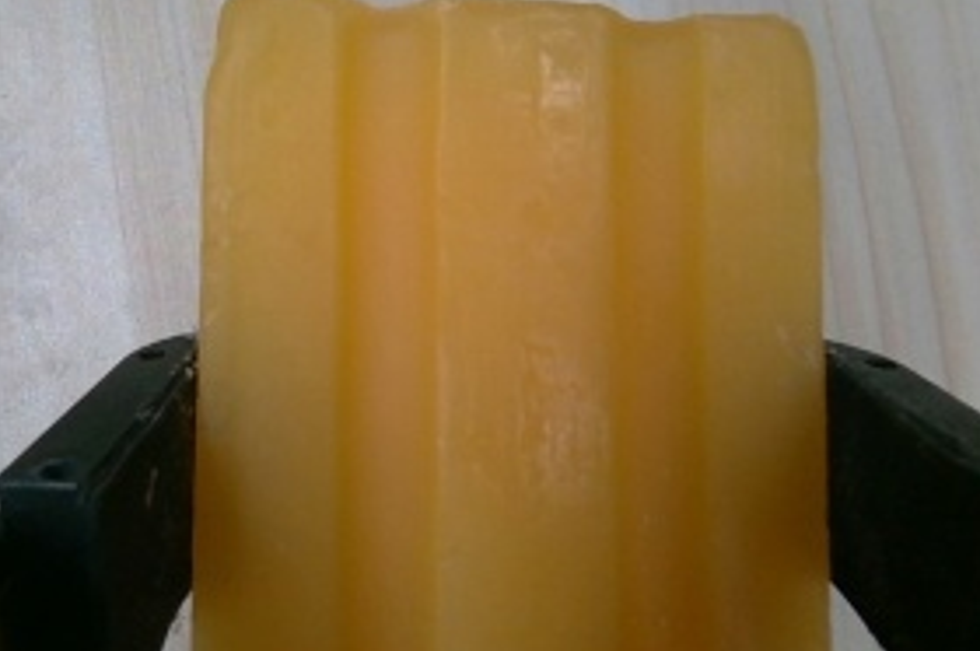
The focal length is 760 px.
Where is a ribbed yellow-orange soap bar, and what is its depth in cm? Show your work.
Location: (512, 547)
Opposite edges: (201, 365), (820, 365)
Apparent size = 820 − 201 = 619 px
True size ≈ 6.5 cm
Depth = focal length × true size / apparent size = 760 × 6.5 / 619 = 8.0 cm
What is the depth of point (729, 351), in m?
0.078
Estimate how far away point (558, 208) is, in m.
0.077
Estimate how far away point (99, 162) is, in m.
0.167
